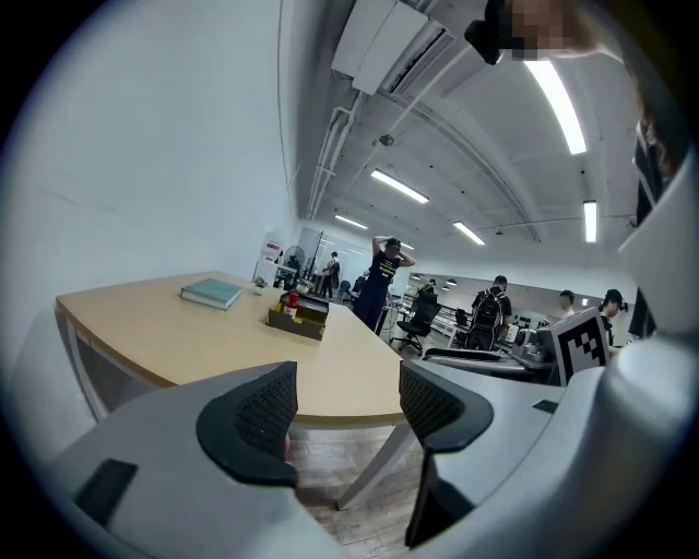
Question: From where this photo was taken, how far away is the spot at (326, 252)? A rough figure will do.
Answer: 550 centimeters

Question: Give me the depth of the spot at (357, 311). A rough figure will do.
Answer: 212 centimeters

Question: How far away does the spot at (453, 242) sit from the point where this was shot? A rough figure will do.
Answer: 539 centimeters

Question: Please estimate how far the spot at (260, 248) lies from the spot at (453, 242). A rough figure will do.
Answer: 607 centimeters

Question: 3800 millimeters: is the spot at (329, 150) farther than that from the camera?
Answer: No

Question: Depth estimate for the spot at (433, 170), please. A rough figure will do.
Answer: 299 centimeters

